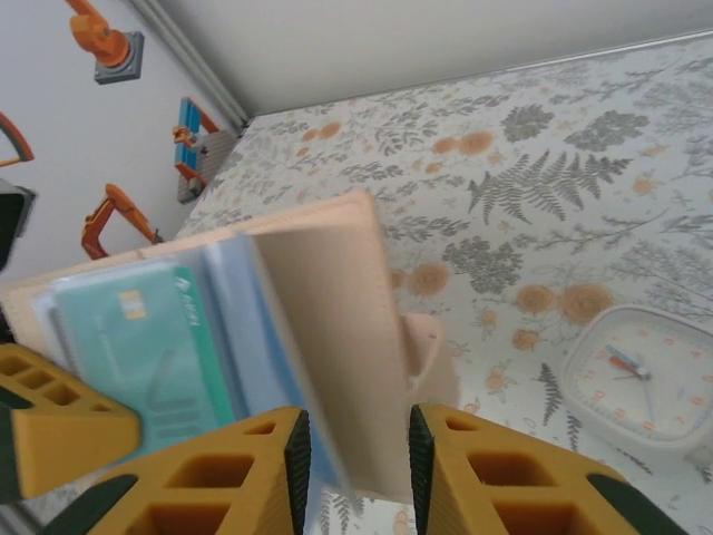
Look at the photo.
If a function returns true when its first argument is nearer the camera, does `check(the clock, the teal credit card at (x=134, y=346))` return true? no
Would moving the clock a bit to the left, as the camera sees it, bring it sideways closer to the teal credit card at (x=134, y=346)? yes
Looking at this photo directly, which side of the picture is the teal credit card at (x=134, y=346) on, right or left? left
If this photo were flipped horizontally, would the clock appear on the left or right side of the gripper? left
Of the statements the clock is nearer or the teal credit card at (x=134, y=346) is nearer, regarding closeness to the lens, which one is an error? the clock is nearer
